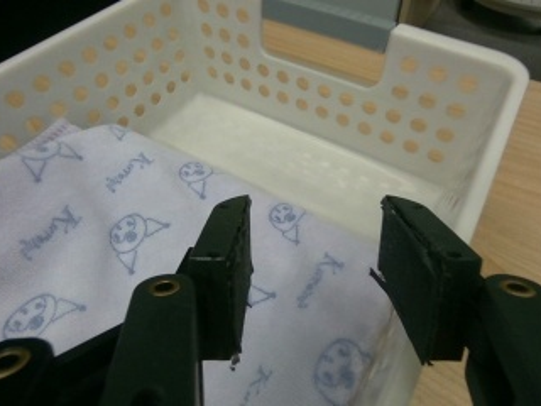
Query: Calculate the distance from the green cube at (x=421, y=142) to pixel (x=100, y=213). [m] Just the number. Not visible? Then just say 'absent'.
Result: absent
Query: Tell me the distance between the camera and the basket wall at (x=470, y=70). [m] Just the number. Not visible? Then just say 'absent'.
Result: 0.166
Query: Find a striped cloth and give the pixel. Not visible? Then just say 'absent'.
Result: absent
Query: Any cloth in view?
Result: yes
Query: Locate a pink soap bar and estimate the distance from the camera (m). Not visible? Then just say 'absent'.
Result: absent
